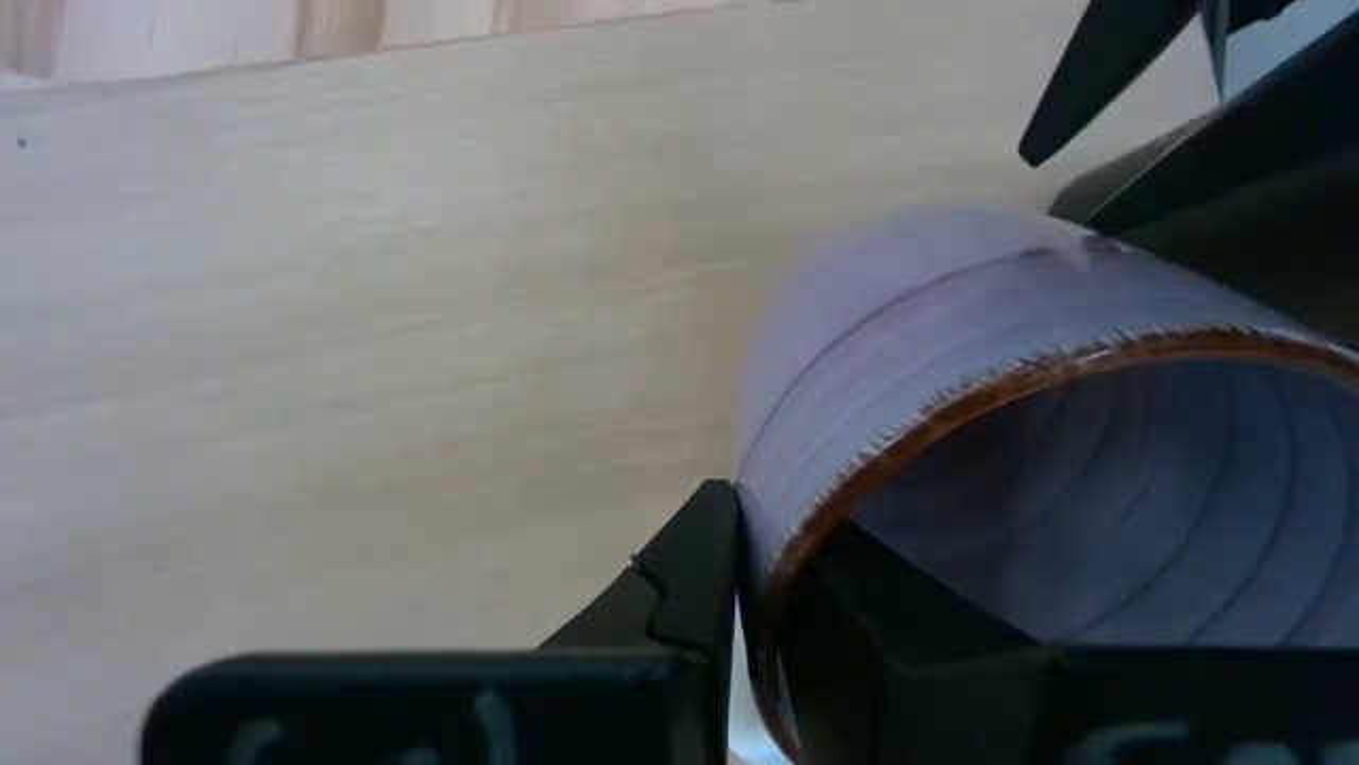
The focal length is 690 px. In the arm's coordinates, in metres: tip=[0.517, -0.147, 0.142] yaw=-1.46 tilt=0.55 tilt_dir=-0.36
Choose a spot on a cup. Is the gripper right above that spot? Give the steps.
Cup: pixel (935, 319)
Spot straight below the gripper: (749, 509)
Offset right in the image ~ 0.016 m
Offset up in the image ~ 0.024 m
Image right, in the arm's axes = (cos(yaw), sin(yaw)) = (cos(-1.46), sin(-1.46)) = (0.111, -0.994)
Image up, in the arm's axes = (-sin(yaw), cos(yaw)) = (0.994, 0.111)
Move = offset right * image right + offset up * image up = 0.016 * (0.111, -0.994) + 0.024 * (0.994, 0.111) = (0.026, -0.013) m
Target = tip + move = (0.517, -0.147) + (0.026, -0.013) = (0.543, -0.160) m
Length of the move = sqrt(0.026**2 + (-0.013)**2) = 0.029 m
Lined up (within 0.02 m)? 0.029 >= 0.02, so no
